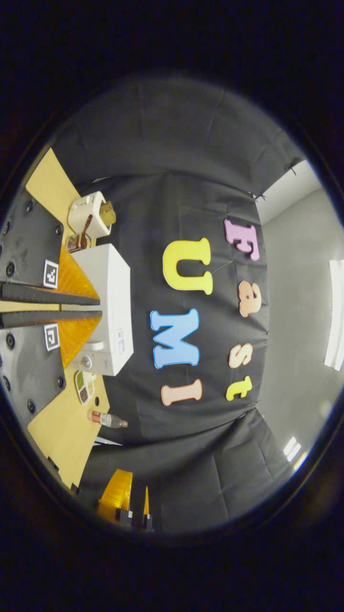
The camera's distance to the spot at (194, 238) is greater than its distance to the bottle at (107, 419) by three hundred sixty-seven millimetres.
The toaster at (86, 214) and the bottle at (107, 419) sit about eight hundred ninety-four millimetres from each other.
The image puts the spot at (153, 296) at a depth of eight hundred seventy-six millimetres.
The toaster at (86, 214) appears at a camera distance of four hundred forty-four millimetres.
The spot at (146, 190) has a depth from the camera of seven hundred seventy-one millimetres.
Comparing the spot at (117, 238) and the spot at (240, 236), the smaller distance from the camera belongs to the spot at (117, 238).
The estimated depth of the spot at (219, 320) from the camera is nine hundred fifty-eight millimetres.
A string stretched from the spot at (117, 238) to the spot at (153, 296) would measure four hundred thirty-five millimetres.
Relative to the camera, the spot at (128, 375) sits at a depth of eight hundred seventy-five millimetres.
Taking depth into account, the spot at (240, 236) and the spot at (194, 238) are four hundred seventy-seven millimetres apart.
